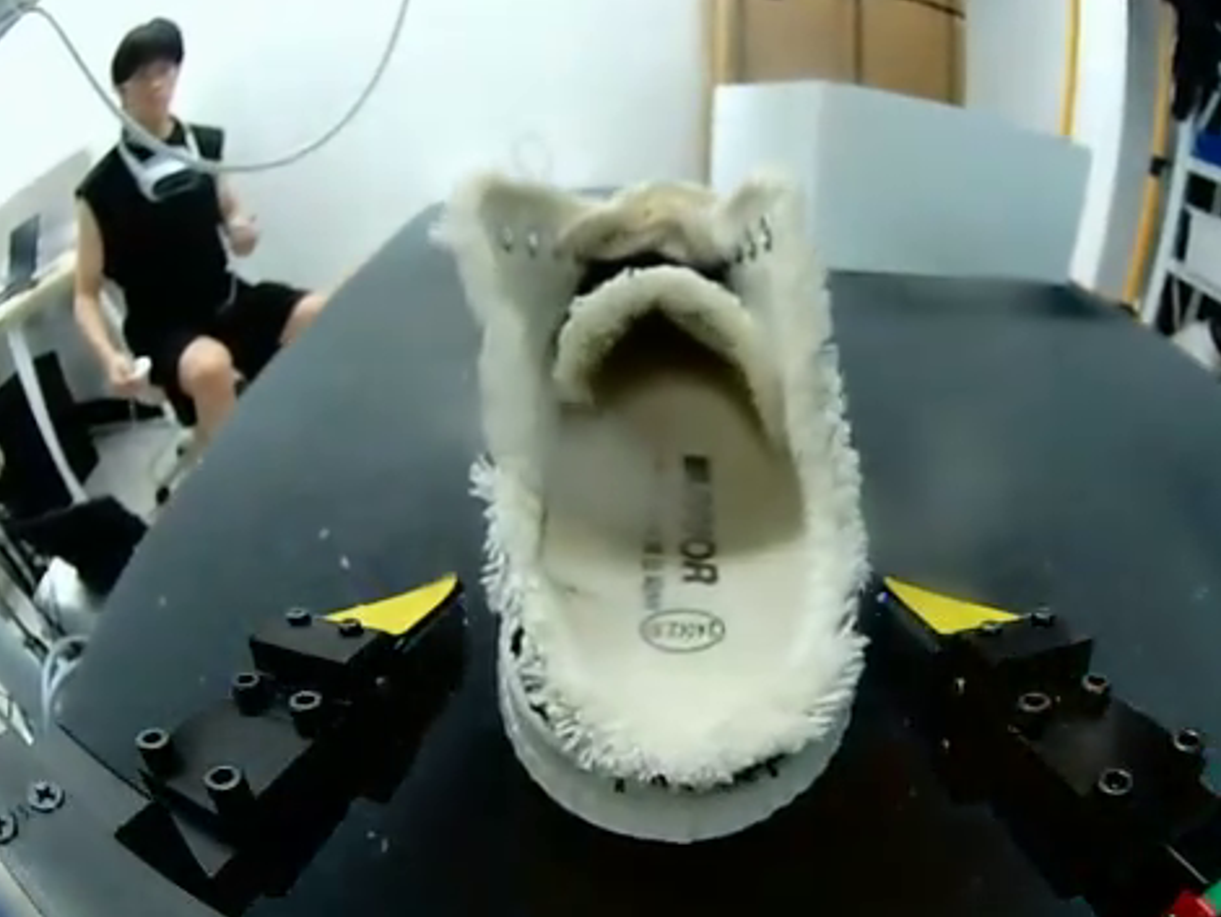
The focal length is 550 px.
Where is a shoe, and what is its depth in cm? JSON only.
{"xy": [663, 536], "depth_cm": 12.7}
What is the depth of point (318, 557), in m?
0.14
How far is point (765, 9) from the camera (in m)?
1.19
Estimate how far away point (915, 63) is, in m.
1.30
